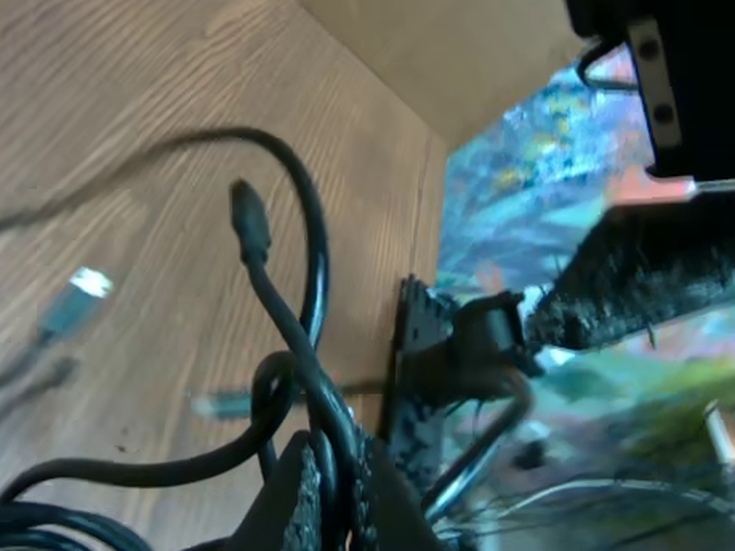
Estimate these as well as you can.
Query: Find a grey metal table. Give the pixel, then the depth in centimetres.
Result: Not in the image.
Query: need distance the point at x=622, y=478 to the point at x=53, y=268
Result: Roughly 147.9 centimeters.
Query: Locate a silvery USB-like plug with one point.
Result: x=77, y=300
